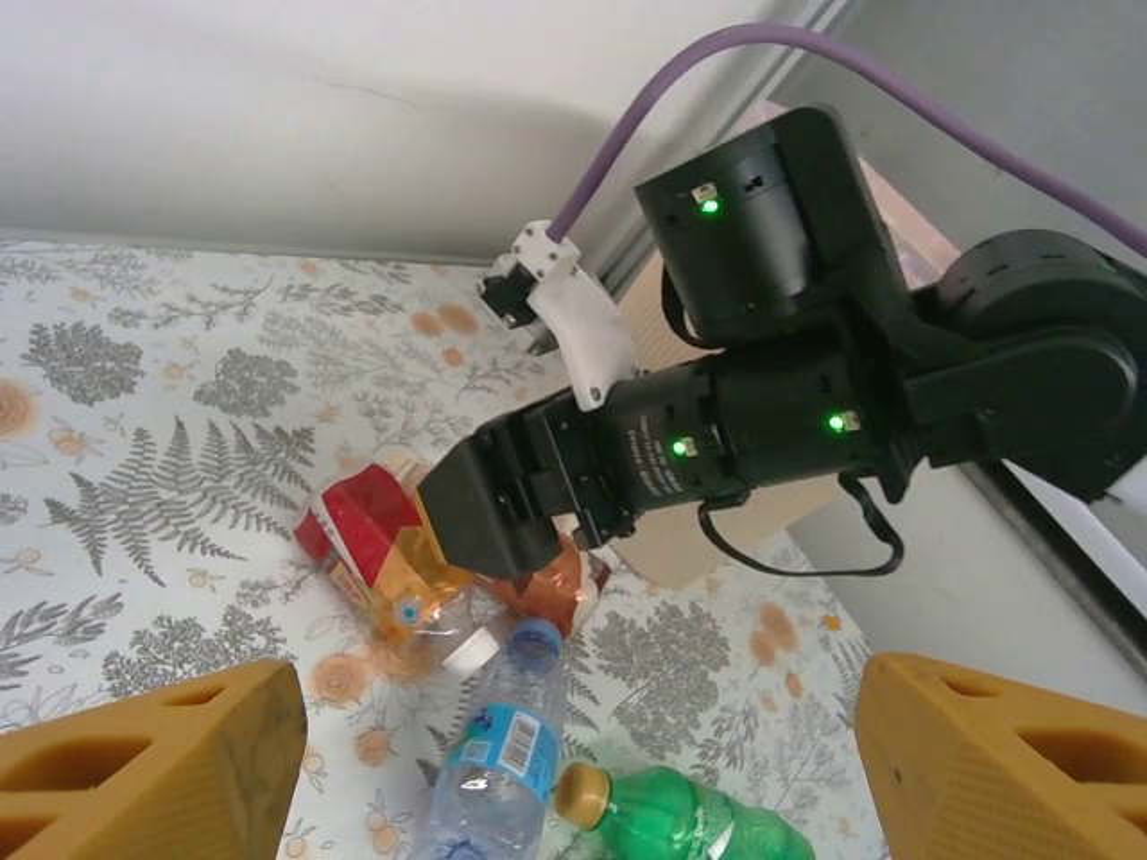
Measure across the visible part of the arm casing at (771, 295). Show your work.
Real size ~ 11.8 cm
Opposite edges: (750, 131), (796, 480)
Size in pixels = sqrt((796 - 750)**2 + (480 - 131)**2) = 352 px
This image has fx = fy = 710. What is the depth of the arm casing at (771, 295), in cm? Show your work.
Depth = focal length * real size / size in pixels = 710 * 11.8 / 352 = 23.8 cm
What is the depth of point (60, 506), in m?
0.351
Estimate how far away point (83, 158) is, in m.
0.475
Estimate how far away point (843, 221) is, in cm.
21.9
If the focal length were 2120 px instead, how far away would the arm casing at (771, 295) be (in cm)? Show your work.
Depth = focal length * real size / size in pixels = 2120 * 11.8 / 352 = 71.1 cm
